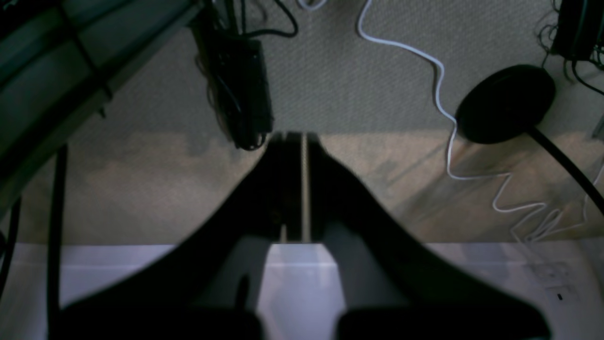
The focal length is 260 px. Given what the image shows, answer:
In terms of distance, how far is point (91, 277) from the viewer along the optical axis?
0.971m

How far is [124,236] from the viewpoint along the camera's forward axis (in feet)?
2.596

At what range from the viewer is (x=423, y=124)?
566mm

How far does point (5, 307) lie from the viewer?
83.6 cm

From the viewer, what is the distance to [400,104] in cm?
53.2

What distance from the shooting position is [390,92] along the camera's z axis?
51.4 centimetres

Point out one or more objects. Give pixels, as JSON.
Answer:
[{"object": "white cable", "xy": [437, 90]}]
